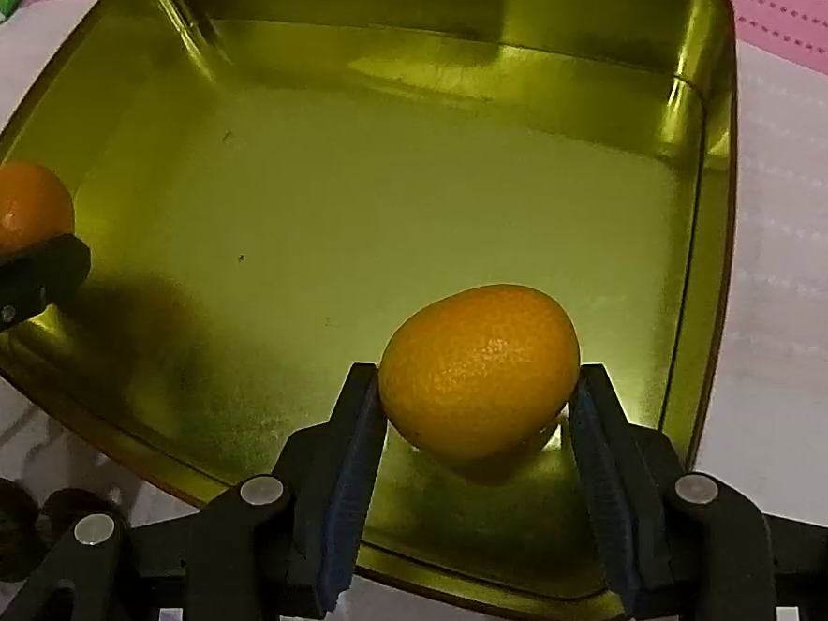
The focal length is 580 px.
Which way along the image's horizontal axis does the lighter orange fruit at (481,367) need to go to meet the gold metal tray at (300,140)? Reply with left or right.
left
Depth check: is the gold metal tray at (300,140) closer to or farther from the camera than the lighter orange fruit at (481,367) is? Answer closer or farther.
farther
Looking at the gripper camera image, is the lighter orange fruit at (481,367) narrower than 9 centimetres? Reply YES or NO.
YES
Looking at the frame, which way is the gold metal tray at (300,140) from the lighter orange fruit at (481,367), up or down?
up
